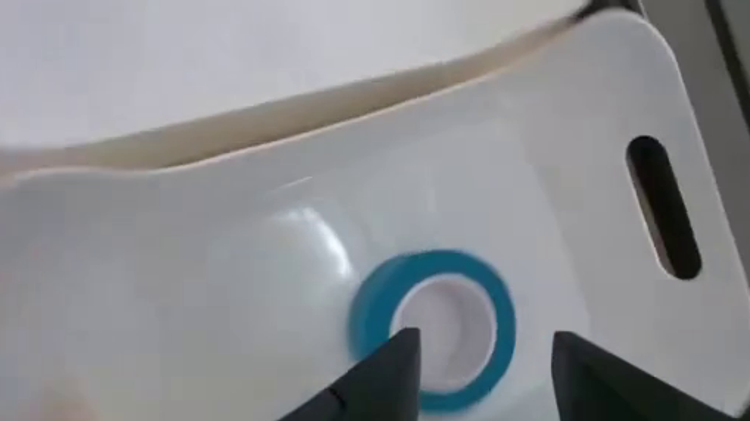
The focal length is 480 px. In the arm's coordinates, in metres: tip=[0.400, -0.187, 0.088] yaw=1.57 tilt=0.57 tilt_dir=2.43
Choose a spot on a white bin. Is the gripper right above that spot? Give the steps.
White bin: pixel (164, 280)
Where the gripper would land: (380, 326)
Error right in the image ≈ -0.077 m
Error up in the image ≈ 0.017 m
Image right, in the arm's axes = (cos(yaw), sin(yaw)) = (cos(1.57), sin(1.57)) = (0.001, 1.000)
Image up, in the arm's axes = (-sin(yaw), cos(yaw)) = (-1.000, 0.001)
Move = error right · image right + error up · image up = -0.077 · (0.001, 1.000) + 0.017 · (-1.000, 0.001) = (-0.017, -0.077) m
New position = tip + move = (0.400, -0.187) + (-0.017, -0.077) = (0.383, -0.264) m
Length of the move = √((-0.017)² + (-0.077)²) = 0.079 m
Lined up (within 0.02 m)? 0.079 ≥ 0.02, so no
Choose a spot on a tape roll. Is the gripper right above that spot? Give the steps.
Tape roll: pixel (430, 330)
Where the gripper would land: (380, 326)
Error right in the image ≈ 0.013 m
Error up in the image ≈ 0.000 m
Image right, in the arm's axes = (cos(yaw), sin(yaw)) = (cos(1.57), sin(1.57)) = (0.001, 1.000)
Image up, in the arm's axes = (-sin(yaw), cos(yaw)) = (-1.000, 0.001)
Move = error right · image right + error up · image up = 0.013 · (0.001, 1.000) + 0.000 · (-1.000, 0.001) = (0.000, 0.013) m
New position = tip + move = (0.400, -0.187) + (0.000, 0.013) = (0.400, -0.174) m
Length of the move = √(0.000² + 0.013²) = 0.013 m
Lined up (within 0.02 m)? 0.013 < 0.02, so yes
